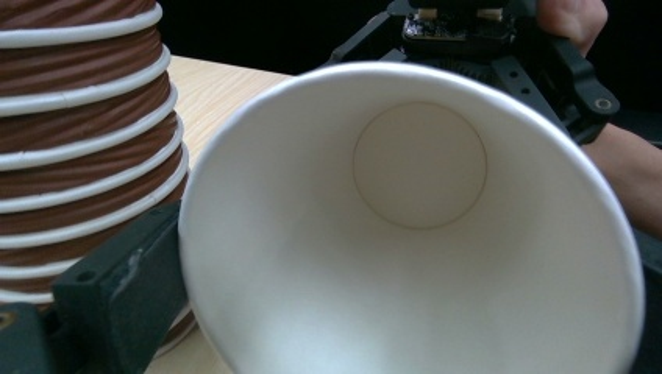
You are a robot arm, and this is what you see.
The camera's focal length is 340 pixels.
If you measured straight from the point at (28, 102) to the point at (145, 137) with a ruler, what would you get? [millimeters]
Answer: around 35 millimeters
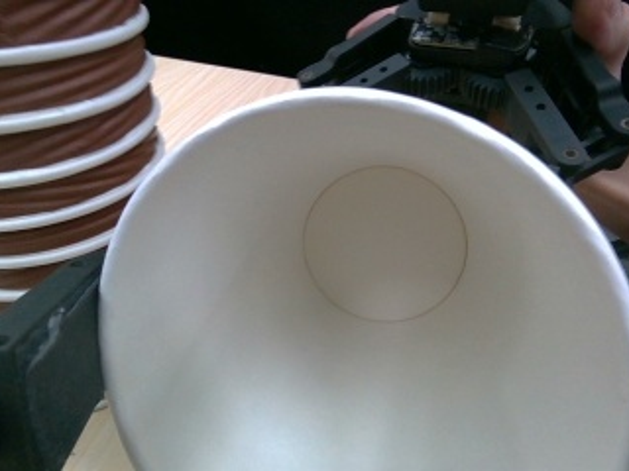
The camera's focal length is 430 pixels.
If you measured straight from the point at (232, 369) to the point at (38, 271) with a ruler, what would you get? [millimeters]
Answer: around 79 millimeters
